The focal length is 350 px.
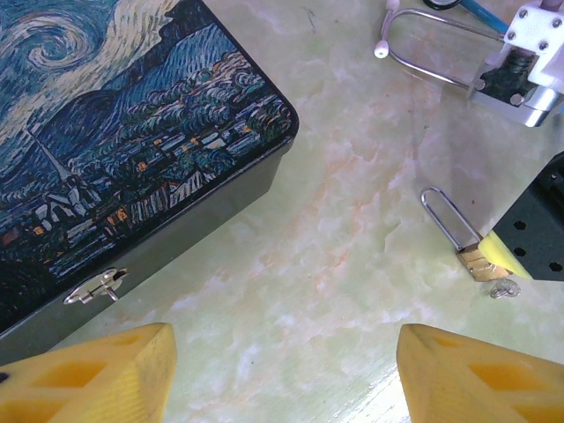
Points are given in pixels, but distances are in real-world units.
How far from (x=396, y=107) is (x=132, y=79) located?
0.210m

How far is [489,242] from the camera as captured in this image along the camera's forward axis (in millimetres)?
211

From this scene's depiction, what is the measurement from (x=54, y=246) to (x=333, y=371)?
0.578 feet

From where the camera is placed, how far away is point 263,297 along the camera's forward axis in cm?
22.9

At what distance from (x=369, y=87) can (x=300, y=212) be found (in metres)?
0.128

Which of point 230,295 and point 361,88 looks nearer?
point 230,295

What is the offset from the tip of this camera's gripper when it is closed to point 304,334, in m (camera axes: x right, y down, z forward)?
(0.014, 0.051, 0.132)

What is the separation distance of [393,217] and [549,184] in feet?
0.340

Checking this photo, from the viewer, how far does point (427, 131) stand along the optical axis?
28.7 centimetres

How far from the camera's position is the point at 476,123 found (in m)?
0.298

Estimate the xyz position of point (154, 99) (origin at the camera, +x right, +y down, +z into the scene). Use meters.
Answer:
(-0.060, -0.053, 0.162)

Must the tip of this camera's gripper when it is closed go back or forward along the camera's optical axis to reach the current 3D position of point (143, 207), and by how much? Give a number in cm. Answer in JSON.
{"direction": "forward", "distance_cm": 5.2}

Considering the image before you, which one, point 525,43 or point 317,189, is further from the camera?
point 317,189

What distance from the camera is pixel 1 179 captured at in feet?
0.462

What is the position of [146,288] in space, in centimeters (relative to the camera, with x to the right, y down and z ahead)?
(-8.6, 4.9, 21.8)

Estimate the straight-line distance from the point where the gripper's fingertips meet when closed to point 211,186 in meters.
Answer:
0.080

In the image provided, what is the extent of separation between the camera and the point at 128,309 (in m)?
0.213

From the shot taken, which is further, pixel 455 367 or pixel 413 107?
pixel 413 107

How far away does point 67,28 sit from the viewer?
16.4cm

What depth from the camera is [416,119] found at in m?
0.288

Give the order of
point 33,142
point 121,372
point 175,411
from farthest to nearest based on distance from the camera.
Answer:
point 175,411
point 33,142
point 121,372

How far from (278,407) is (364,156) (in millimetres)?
187

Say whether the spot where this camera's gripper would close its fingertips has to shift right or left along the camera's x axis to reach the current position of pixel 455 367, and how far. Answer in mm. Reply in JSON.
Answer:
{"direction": "right", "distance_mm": 32}

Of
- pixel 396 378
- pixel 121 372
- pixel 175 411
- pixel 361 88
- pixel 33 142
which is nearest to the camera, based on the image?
pixel 121 372

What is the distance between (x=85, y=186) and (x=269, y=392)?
0.160 m

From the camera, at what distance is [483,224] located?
27.2 centimetres

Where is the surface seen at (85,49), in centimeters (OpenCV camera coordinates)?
(-9.3, -7.7, 16.2)
